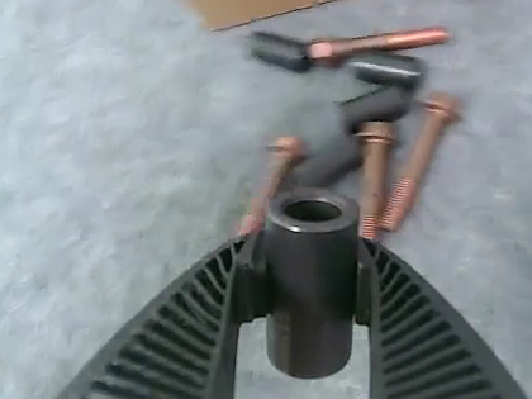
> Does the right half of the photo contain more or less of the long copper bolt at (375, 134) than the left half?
More.
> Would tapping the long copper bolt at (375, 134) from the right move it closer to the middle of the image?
Yes.
